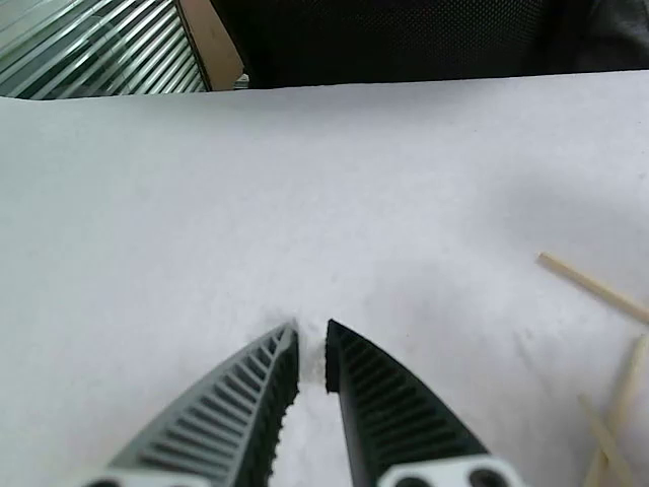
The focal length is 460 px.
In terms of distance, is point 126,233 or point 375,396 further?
point 126,233

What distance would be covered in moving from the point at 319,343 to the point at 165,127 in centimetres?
29.6

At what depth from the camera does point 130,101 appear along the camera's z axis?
490mm

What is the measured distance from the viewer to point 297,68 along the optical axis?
1.954ft

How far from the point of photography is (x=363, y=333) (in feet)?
0.795

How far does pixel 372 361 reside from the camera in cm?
11.3

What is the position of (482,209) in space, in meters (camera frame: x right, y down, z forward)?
(0.102, -0.023, 0.300)

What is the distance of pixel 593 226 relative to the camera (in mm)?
277

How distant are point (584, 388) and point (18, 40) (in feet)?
2.649

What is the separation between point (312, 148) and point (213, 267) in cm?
14.1

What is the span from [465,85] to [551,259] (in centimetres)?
22.4

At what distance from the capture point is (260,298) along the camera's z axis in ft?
0.882

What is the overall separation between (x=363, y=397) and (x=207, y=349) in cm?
16.7

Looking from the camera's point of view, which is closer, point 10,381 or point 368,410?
point 368,410

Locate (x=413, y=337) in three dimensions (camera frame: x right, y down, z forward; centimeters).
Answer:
(4.5, 4.8, 23.7)

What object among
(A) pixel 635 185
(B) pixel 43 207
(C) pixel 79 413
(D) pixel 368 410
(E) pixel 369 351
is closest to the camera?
(D) pixel 368 410

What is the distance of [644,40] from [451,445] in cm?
53.9

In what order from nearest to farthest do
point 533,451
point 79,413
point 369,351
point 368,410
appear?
point 368,410
point 369,351
point 533,451
point 79,413

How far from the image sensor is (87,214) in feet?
1.152

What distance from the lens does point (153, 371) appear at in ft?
0.799

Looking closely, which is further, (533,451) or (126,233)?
(126,233)

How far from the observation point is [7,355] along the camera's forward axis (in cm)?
26.4

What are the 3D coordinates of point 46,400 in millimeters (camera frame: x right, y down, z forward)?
(-146, 81, 240)
